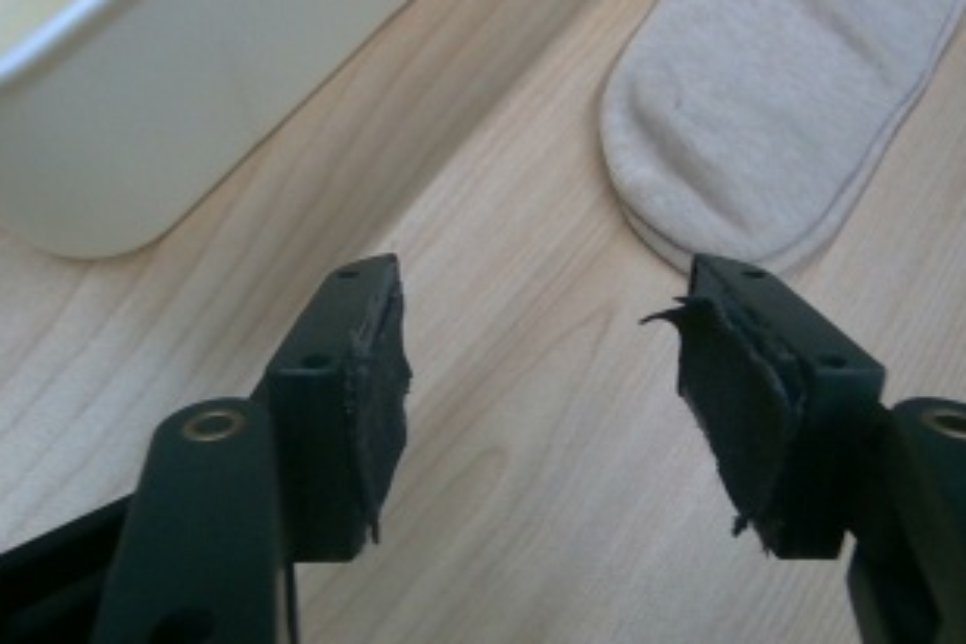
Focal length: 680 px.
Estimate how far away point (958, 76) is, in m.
0.23
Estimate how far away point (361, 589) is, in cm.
15.8
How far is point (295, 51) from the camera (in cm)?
16.8
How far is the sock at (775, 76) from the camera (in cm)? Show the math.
Physical size ≈ 8.5 cm
Edge pixels: (657, 6), (886, 142)
Size in the image = √((886 − 657)² + (142 − 6)²) = 266 px
Depth = focal length × physical size / size in the image = 680 × 8.5 / 266 = 21.7 cm
